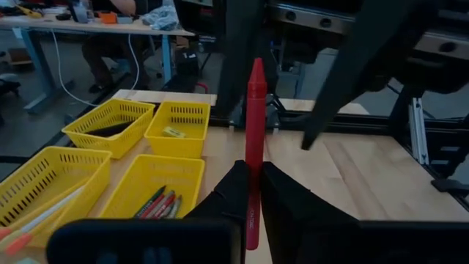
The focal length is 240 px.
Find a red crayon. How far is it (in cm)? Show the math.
Position in the image: (253, 147)
Endpoints: (251, 249), (257, 58)
Span in pixels = √((257 - 251)² + (249 - 58)²) = 191 px
True span ≈ 8.5 cm
Depth = focal length · true span / span in pixels = 240 · 8.5 / 191 = 10.7 cm
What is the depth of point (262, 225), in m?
0.36
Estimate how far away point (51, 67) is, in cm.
252.0
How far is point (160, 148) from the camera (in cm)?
45.1
